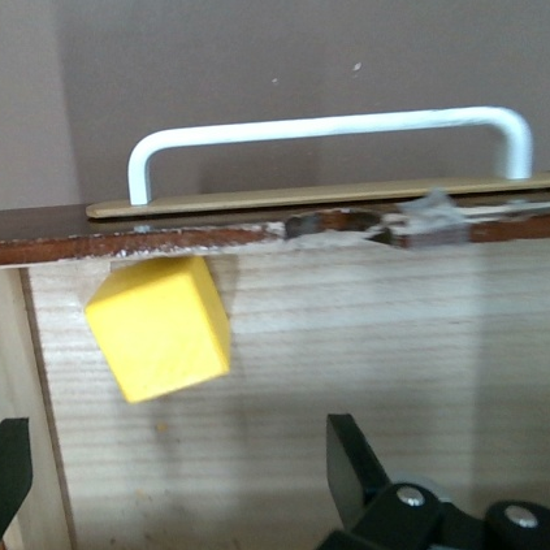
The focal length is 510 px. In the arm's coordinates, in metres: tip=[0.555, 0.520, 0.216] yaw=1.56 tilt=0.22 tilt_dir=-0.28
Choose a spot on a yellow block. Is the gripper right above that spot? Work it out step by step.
Yellow block: at (155, 316)
Spot straight below the gripper: (191, 350)
Gap right in the picture: about -0.014 m
Gap up in the picture: about 0.015 m
Picture right, in the arm's axes = (cos(yaw), sin(yaw)) = (cos(1.56), sin(1.56)) = (0.011, 1.000)
Picture up, in the arm's axes = (-sin(yaw), cos(yaw)) = (-1.000, 0.011)
Move = gap right * picture right + gap up * picture up = -0.014 * (0.011, 1.000) + 0.015 * (-1.000, 0.011) = (-0.015, -0.014) m
New position = tip + move = (0.555, 0.520) + (-0.015, -0.014) = (0.540, 0.506) m
Distance to move = sqrt((-0.015)^2 + (-0.014)^2) = 0.021 m
Lined up (within 0.02 m)? 0.021 >= 0.02, so no
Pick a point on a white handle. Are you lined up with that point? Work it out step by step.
White handle: at (502, 118)
Spot straight below the gripper: (191, 350)
Gap right in the picture: about 0.125 m
Gap up in the picture: about 0.090 m
Picture right, in the arm's axes = (cos(yaw), sin(yaw)) = (cos(1.56), sin(1.56)) = (0.011, 1.000)
Picture up, in the arm's axes = (-sin(yaw), cos(yaw)) = (-1.000, 0.011)
Move = gap right * picture right + gap up * picture up = 0.125 * (0.011, 1.000) + 0.090 * (-1.000, 0.011) = (-0.089, 0.126) m
New position = tip + move = (0.555, 0.520) + (-0.089, 0.126) = (0.466, 0.646) m
Distance to move = sqrt((-0.089)^2 + 0.126^2) = 0.154 m
Lined up (within 0.02 m)? 0.154 >= 0.02, so no
